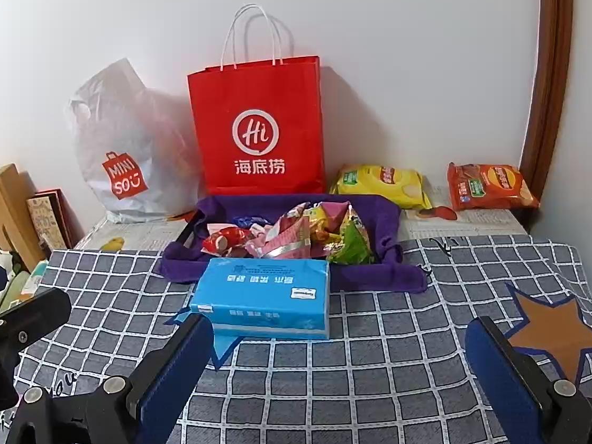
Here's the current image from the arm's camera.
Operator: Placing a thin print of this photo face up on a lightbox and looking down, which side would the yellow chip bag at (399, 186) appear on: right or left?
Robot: right
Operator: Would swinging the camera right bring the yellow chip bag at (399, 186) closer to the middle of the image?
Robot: yes
